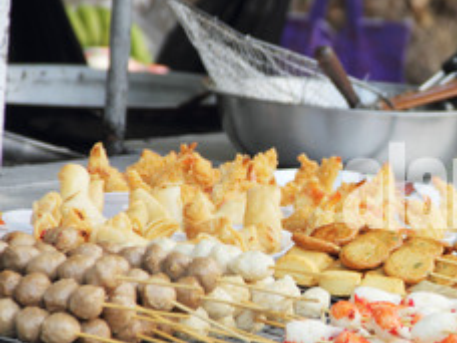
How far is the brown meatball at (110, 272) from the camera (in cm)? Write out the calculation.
Edges: (85, 272), (128, 272)
Real size ≈ 4.0 cm
Size in the image = 128 - 85 = 43 px
Focal length ≈ 2400 px
Distance from the camera = focal length * real size / size in the image = 2400 * 4.0 / 43 = 223.3 cm
